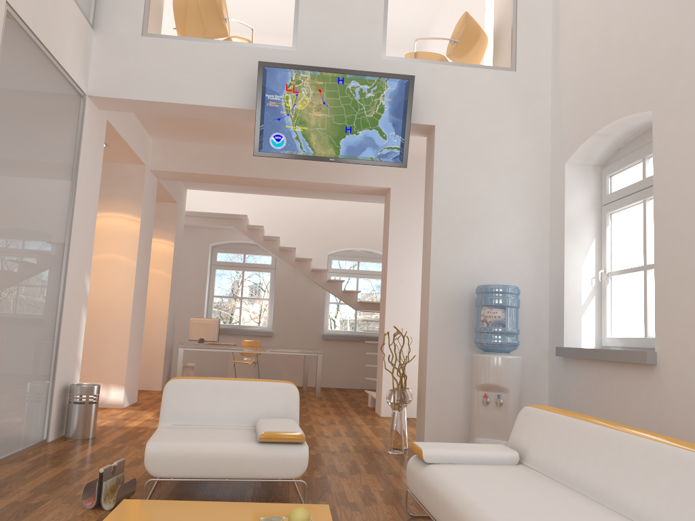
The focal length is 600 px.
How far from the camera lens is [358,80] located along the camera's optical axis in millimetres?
5343

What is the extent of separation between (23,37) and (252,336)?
7.99m

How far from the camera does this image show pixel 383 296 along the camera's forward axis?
8.11 m

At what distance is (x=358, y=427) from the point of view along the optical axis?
261 inches

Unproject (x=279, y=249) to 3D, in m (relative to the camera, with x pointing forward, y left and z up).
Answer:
(10.95, 1.23, 0.19)

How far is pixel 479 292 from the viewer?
516 centimetres

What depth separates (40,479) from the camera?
12.4ft

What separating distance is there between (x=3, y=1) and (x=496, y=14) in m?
4.23

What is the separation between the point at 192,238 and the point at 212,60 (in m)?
6.53

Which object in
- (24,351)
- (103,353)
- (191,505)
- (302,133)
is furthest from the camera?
(103,353)

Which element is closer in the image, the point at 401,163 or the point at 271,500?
the point at 271,500

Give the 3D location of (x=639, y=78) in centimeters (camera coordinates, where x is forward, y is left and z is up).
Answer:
(427, -207, 129)

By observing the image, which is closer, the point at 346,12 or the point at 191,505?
the point at 191,505

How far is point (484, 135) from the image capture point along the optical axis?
18.6 feet

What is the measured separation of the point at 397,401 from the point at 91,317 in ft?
13.5

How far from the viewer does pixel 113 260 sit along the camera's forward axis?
7.38m

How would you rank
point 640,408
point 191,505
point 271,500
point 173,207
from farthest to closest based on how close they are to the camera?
point 173,207, point 640,408, point 271,500, point 191,505

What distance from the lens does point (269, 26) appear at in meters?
5.60

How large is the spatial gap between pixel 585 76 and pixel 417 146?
105 inches

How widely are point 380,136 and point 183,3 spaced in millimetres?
2206

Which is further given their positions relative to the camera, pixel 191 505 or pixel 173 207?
pixel 173 207

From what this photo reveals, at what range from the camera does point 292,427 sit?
12.0 feet

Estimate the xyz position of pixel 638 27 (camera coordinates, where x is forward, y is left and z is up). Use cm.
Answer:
(433, -209, 168)
